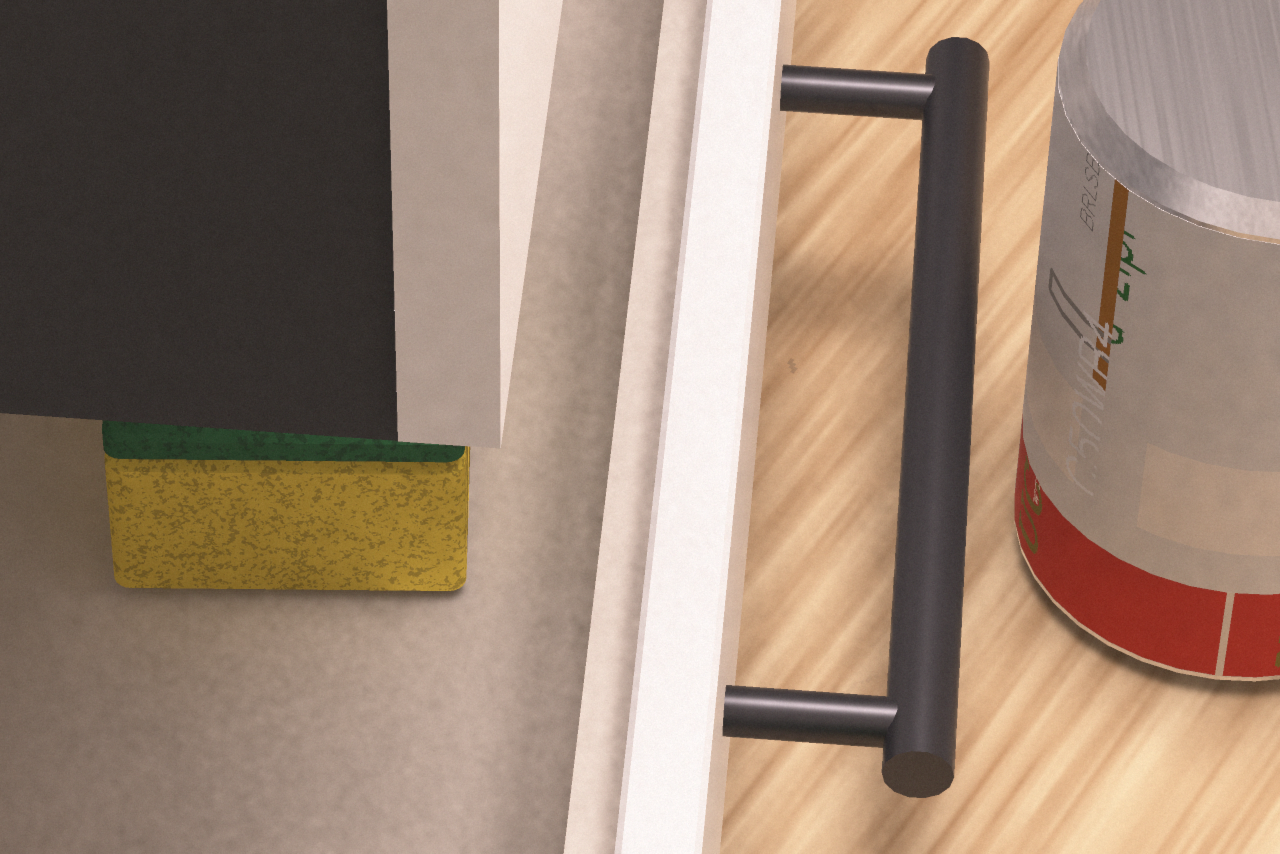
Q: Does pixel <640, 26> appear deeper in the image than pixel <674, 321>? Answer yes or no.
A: Yes
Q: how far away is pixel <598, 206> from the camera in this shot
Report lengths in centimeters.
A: Around 91.8 centimeters
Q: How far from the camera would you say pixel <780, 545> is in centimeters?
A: Around 88.1 centimeters
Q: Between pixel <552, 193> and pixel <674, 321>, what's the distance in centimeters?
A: Around 14.6 centimeters
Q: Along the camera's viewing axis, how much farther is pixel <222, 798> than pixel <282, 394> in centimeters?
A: Around 22.7 centimeters
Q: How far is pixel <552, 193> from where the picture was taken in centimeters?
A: Around 92.0 centimeters
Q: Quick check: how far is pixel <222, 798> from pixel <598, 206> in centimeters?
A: Around 15.2 centimeters
